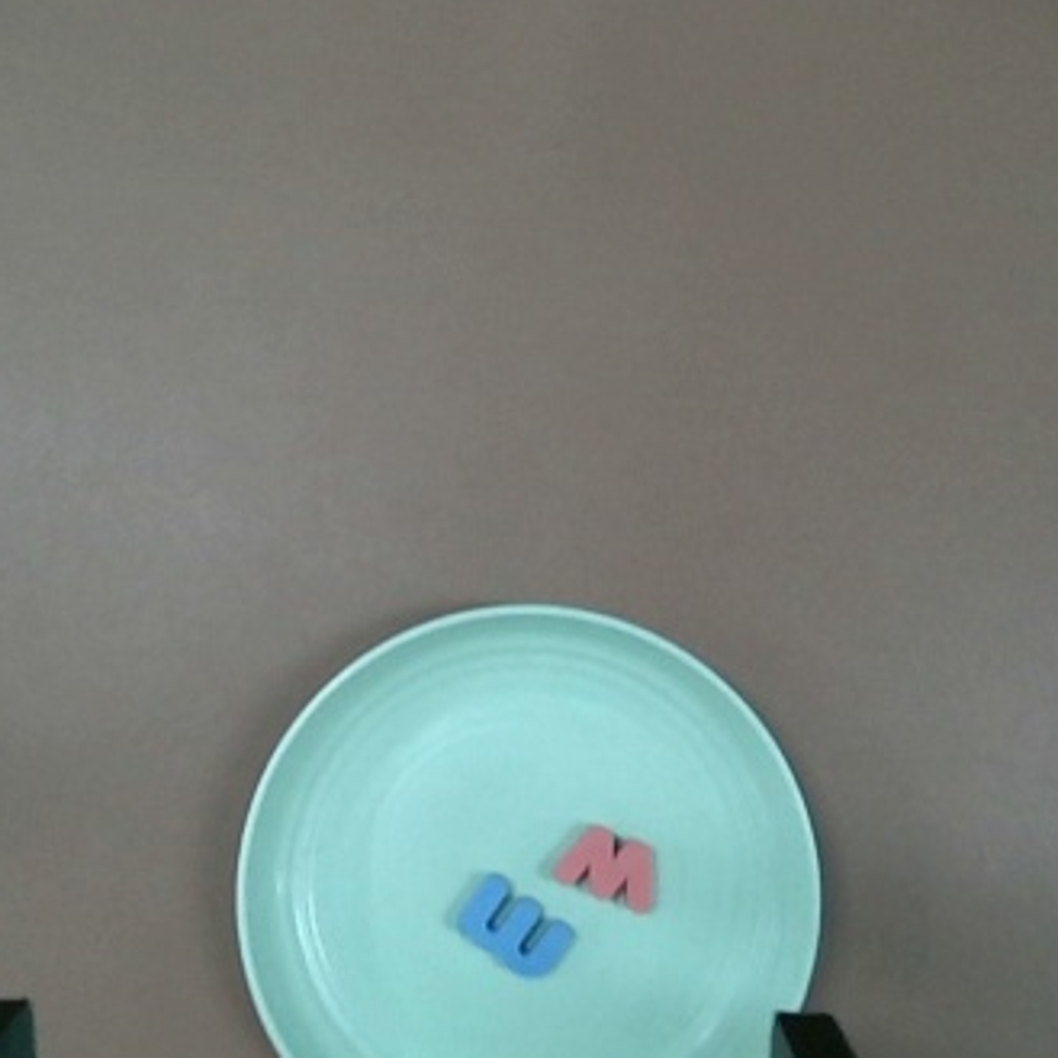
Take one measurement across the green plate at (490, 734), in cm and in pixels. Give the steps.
Physical size ~ 19.8 cm
Edge pixels: (239, 898), (818, 898)
Apparent size = 818 - 239 = 579 px
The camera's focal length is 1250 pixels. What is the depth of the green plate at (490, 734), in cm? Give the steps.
Depth = focal length * physical size / apparent size = 1250 * 19.8 / 579 = 42.7 cm
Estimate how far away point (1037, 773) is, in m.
0.452
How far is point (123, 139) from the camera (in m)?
0.472
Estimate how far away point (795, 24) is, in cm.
47.1
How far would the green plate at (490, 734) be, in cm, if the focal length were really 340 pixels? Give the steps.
Depth = focal length * physical size / apparent size = 340 * 19.8 / 579 = 11.6 cm
